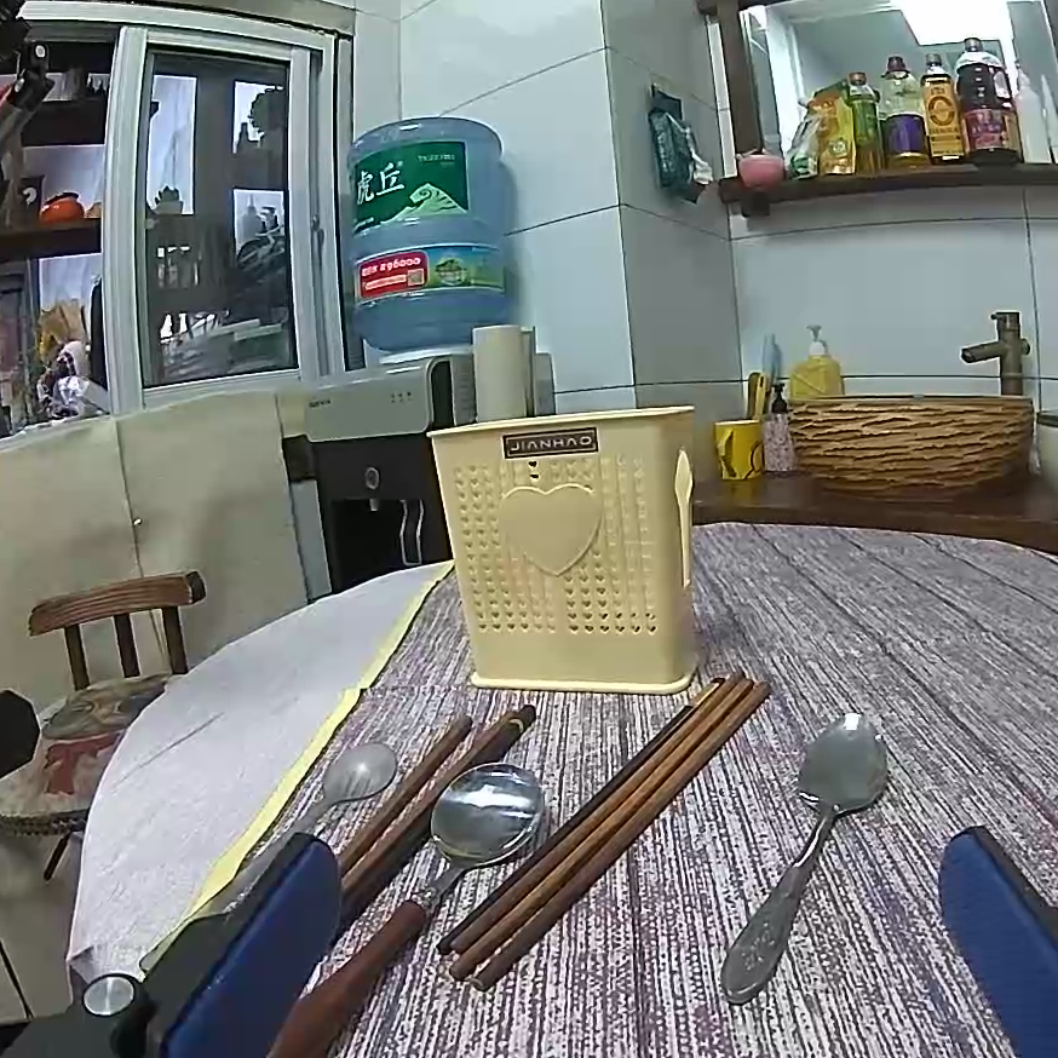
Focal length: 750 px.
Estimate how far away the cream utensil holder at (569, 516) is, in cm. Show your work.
True size ≈ 13.5 cm
Opposite edges: (453, 553), (691, 549)
Size in pixels = √((691 - 453)² + (553 - 549)²) = 238 px
Depth = focal length · true size / size in pixels = 750 · 13.5 / 238 = 42.5 cm
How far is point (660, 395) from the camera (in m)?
1.195
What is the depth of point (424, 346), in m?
1.085
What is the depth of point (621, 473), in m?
0.380
